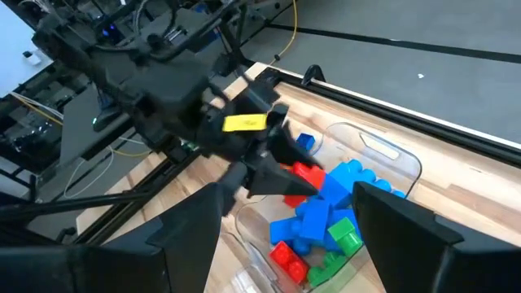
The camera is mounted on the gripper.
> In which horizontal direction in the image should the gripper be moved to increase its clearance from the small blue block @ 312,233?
left
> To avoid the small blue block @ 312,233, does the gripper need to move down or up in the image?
up
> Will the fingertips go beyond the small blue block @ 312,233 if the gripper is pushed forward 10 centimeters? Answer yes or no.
no
